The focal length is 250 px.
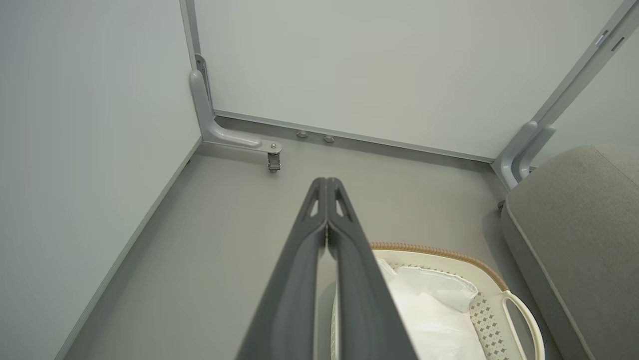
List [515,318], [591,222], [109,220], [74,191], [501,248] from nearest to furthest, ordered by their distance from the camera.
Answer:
[74,191] < [109,220] < [591,222] < [515,318] < [501,248]

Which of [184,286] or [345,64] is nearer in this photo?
[184,286]

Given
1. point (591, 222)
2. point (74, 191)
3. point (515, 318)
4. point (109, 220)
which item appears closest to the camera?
point (74, 191)

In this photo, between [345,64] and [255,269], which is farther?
[345,64]

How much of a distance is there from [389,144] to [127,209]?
0.686 m

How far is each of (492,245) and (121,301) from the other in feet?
2.785

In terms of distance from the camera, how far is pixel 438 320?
0.440 metres

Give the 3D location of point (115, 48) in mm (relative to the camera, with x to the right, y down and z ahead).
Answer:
(-273, -165, 311)

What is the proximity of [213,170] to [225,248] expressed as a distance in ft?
0.782

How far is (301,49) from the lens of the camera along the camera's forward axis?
23.45 inches

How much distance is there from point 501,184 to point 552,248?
1.357 feet

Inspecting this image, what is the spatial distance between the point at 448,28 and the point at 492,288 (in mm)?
548

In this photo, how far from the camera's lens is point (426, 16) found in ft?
1.756

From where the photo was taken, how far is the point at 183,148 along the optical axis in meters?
0.549

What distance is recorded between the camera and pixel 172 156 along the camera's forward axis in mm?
508

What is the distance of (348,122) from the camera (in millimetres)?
735

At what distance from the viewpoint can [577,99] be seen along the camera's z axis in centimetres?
64.9

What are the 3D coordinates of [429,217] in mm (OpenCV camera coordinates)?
(303, 124, 675)

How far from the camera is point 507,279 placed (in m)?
0.578

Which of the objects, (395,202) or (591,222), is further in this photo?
(395,202)

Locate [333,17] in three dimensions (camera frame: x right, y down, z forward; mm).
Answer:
(29, -348, 545)

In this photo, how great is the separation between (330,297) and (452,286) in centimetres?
23.0

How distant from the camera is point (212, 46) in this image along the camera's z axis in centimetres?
59.6
